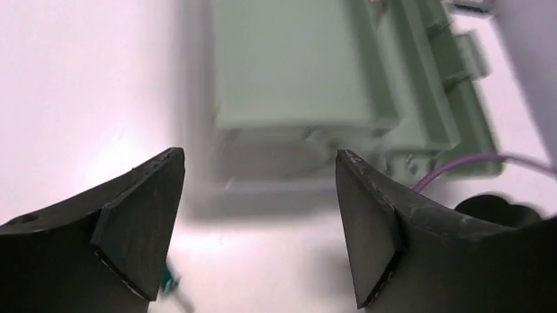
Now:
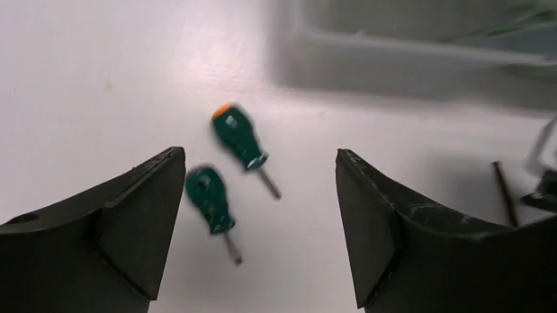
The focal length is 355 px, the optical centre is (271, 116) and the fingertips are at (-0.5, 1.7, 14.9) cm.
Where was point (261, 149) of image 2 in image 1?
[174, 274]
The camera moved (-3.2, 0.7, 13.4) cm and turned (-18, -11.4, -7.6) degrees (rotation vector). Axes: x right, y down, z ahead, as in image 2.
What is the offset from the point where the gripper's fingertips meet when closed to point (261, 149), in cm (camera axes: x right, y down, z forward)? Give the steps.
Match in image 1: (174, 274)
Lens distortion: small, but the point shifts too little to triangulate reliably
Depth ≈ 31.4 cm
Right of the camera = (x − centre x) × depth ÷ focal length = (261 − 271) × 31.4 ÷ 355 = -0.9 cm
Down from the camera = (y − centre y) × depth ÷ focal length = (149 − 116) × 31.4 ÷ 355 = 2.9 cm
From the fingertips = (right, down, depth) − fingertips = (-0.9, 2.9, 31.4) − (-0.5, 1.7, 14.9) = (-0.4, 1.2, 16.5) cm
Between the fingers? no
